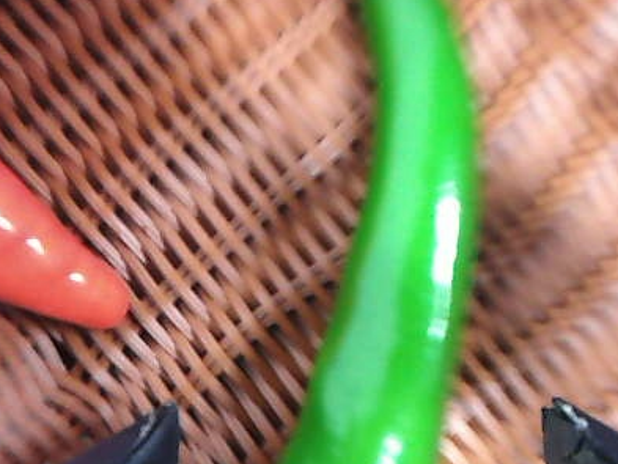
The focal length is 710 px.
Report the point-to-point distance between pixel (235, 202) and the pepper @ (384, 312). (Unit: inches) Roughly is fine. Tell me briefly.
Answer: 2 inches or so.
Relative to the camera, is pixel (595, 110) farther off than the pepper @ (384, 312)? Write 1 for yes and 0 for no.
Answer: 1
I need to know if pixel (181, 376) is closer than 13 inches to the camera. Write 1 for yes and 0 for no.
Answer: 1
What distance separates pixel (143, 403) from pixel (595, 110), in inches? Roughly is fine. Tell me briefly.
Answer: They're about 5 inches apart.
